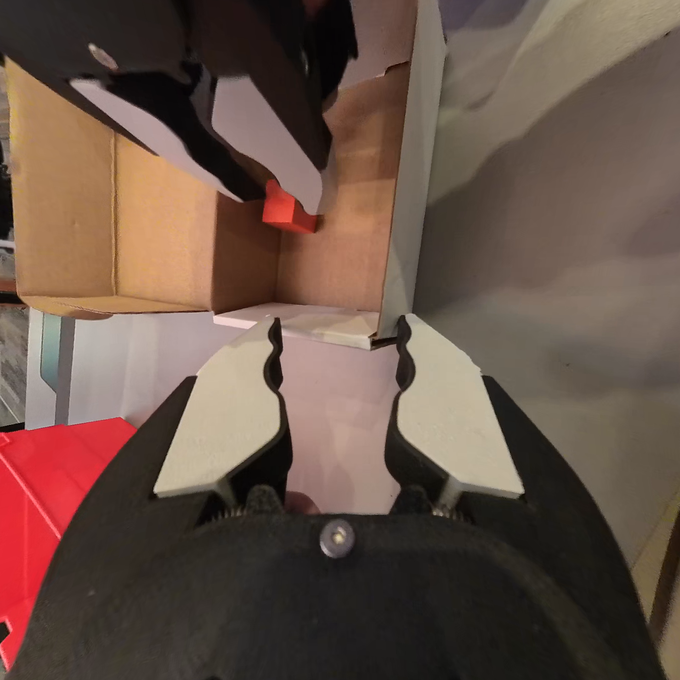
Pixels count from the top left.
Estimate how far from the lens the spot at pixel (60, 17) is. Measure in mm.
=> 65 millimetres
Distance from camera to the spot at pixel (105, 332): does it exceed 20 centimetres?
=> yes
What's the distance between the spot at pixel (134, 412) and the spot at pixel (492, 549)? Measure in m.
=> 0.387 metres
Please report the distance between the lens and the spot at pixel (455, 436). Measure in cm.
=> 7.1 centimetres
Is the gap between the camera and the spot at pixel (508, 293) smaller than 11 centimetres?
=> no
